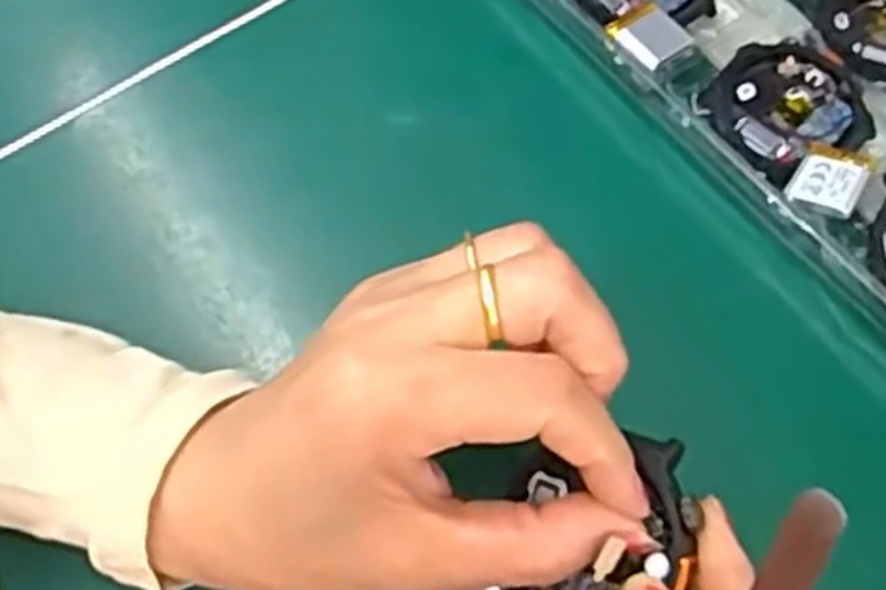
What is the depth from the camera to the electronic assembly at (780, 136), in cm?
34.6
